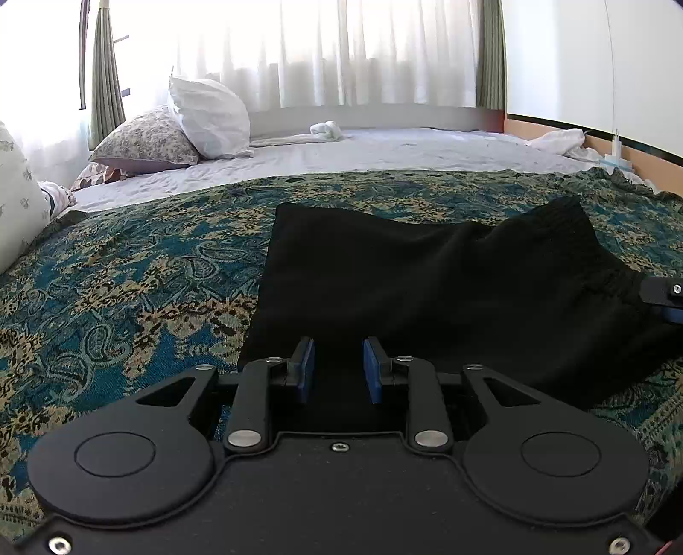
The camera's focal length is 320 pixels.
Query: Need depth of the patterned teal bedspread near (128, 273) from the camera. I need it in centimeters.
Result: Roughly 28.9 cm.
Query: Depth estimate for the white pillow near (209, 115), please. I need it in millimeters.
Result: That's 913 mm.
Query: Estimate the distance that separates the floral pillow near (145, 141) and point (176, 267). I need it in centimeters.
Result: Roughly 89.0 cm in a straight line.
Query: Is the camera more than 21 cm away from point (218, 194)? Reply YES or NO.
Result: YES
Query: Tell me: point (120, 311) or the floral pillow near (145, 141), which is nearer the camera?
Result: The closer one is point (120, 311).
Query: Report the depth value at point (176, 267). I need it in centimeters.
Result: About 29.4 cm from the camera.
